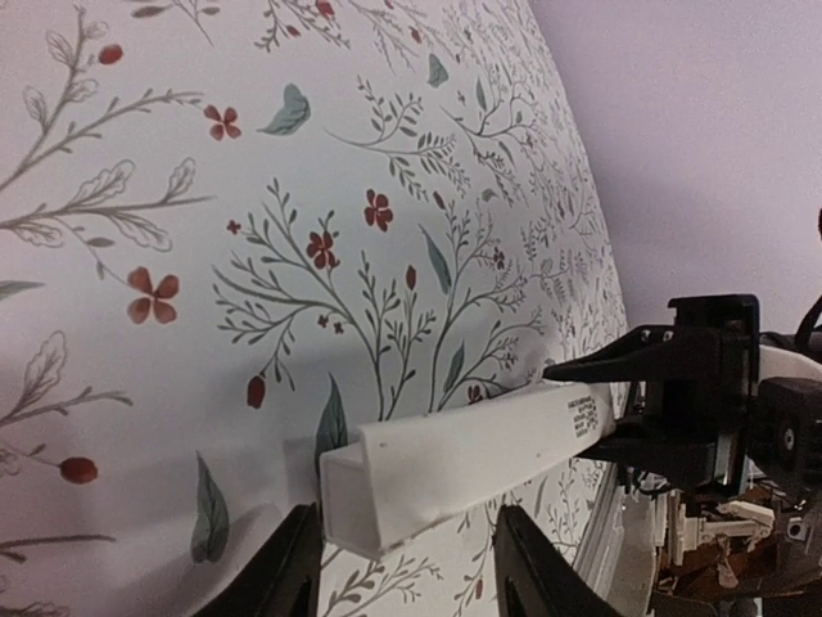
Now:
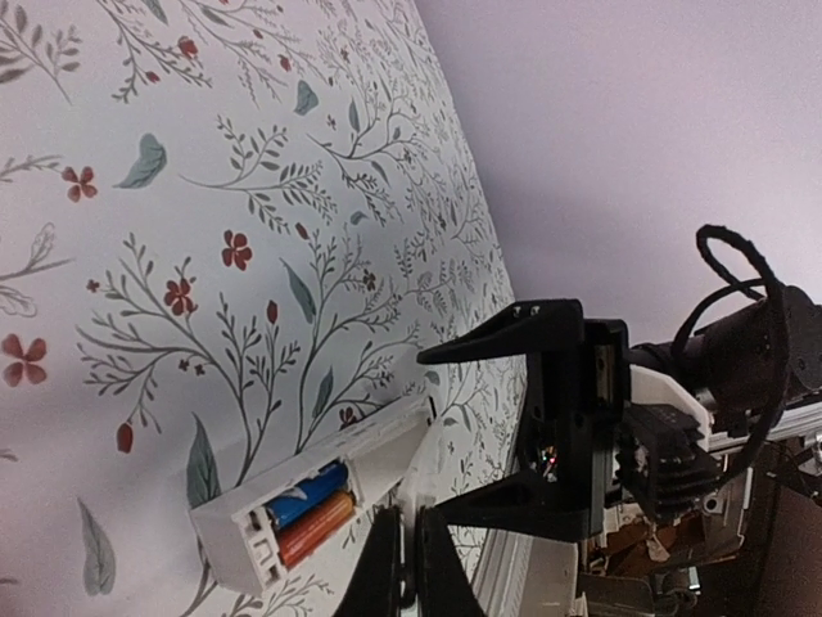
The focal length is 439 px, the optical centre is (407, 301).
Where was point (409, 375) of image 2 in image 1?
[531, 361]
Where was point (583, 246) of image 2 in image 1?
[692, 247]
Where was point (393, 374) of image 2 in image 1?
[517, 357]
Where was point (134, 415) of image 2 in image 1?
[268, 369]
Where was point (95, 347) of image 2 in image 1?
[232, 291]
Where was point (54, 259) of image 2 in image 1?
[193, 194]
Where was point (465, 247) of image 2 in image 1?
[581, 238]
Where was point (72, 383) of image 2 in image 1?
[204, 327]
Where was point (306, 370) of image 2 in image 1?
[440, 342]
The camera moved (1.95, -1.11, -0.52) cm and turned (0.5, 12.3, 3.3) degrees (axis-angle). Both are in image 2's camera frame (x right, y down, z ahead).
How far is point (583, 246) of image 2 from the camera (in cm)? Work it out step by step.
Match in image 1: (692, 247)
Lens distortion: too large to triangulate
Depth by eye ≈ 68.1 cm
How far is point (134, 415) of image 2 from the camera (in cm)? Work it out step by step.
Match in image 1: (268, 369)
Lens distortion: too large to triangulate
Depth by eye ≈ 10.6 cm
